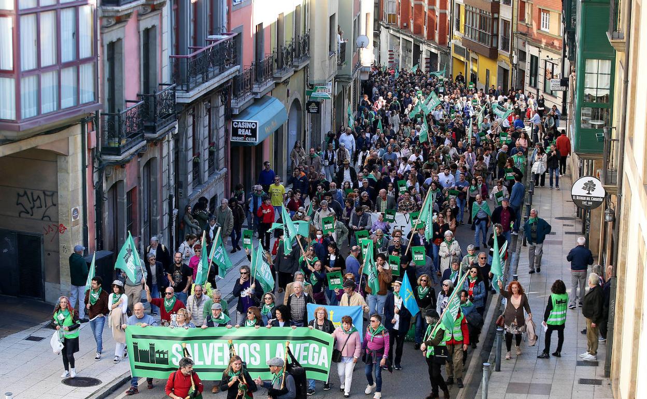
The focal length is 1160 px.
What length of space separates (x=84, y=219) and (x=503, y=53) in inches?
2126

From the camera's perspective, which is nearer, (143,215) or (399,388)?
(399,388)

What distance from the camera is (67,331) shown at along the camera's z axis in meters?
18.7

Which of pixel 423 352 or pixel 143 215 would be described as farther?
pixel 143 215

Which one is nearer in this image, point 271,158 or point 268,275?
point 268,275

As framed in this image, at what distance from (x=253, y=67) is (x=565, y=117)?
23.6 metres

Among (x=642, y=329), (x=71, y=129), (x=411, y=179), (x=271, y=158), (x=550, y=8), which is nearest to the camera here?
(x=642, y=329)

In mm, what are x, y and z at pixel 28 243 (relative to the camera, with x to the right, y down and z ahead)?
(-6115, 909, 24031)

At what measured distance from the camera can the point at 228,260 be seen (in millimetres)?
23672

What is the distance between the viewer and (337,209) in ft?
95.4

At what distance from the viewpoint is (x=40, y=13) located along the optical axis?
2078 centimetres

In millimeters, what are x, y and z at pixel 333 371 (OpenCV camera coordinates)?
(172, 2925, 19656)

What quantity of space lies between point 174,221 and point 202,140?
122 inches

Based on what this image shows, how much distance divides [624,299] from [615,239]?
2846 millimetres

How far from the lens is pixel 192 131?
30594 mm

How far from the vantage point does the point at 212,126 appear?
3259 centimetres

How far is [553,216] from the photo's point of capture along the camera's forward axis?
34.5 m

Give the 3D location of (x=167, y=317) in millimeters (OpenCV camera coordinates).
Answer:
(-2665, 2026, 19812)

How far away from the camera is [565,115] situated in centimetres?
5594

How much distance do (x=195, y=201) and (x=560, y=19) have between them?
36601 mm

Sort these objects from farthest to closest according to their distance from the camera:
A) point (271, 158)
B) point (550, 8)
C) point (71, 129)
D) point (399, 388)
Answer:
1. point (550, 8)
2. point (271, 158)
3. point (71, 129)
4. point (399, 388)

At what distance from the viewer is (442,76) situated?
2785 inches

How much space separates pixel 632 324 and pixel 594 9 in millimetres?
11699
